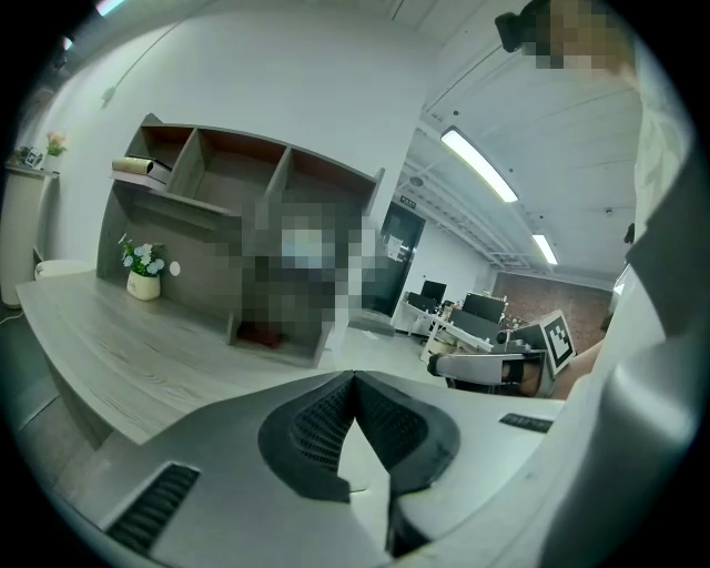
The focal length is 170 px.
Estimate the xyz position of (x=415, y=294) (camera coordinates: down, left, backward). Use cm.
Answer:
(20.9, -118.8, -323.6)

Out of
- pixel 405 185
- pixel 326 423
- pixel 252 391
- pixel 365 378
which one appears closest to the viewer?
pixel 326 423

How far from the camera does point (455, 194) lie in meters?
2.39

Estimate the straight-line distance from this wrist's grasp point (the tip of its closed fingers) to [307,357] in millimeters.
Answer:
445

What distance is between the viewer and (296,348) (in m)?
0.51

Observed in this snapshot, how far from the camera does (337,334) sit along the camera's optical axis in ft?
1.99

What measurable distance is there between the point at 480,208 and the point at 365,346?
3.13 m

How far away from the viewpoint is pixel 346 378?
97 mm

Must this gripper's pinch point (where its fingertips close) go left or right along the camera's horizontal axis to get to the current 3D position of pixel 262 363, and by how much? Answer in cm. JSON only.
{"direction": "left", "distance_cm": 25.2}

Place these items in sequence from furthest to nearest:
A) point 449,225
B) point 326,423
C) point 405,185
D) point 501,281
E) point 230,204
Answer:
point 501,281 → point 449,225 → point 405,185 → point 230,204 → point 326,423

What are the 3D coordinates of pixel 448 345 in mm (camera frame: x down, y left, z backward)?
(979, -1471, -2375)

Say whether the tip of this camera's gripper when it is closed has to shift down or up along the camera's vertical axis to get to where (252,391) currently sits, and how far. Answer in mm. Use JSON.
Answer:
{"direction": "down", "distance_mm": 173}

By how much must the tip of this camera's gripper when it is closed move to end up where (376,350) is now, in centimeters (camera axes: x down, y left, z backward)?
(101.8, -32.5, -248.6)

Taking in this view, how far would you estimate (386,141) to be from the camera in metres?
0.54

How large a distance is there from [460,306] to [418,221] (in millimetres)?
2041

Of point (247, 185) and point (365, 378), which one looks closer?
point (365, 378)

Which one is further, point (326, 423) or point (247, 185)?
point (247, 185)

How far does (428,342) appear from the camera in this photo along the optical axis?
2572 millimetres

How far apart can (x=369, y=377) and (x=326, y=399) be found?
3.5 cm

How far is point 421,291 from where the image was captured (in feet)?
11.78

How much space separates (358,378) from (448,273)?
4.26 meters

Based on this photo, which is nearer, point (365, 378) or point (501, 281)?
point (365, 378)

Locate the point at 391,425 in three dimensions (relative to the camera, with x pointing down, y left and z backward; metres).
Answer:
(0.065, -0.016, -0.062)

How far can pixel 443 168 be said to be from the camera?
76.63 inches

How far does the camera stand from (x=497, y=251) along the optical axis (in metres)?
3.53

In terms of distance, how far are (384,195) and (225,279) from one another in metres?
0.62
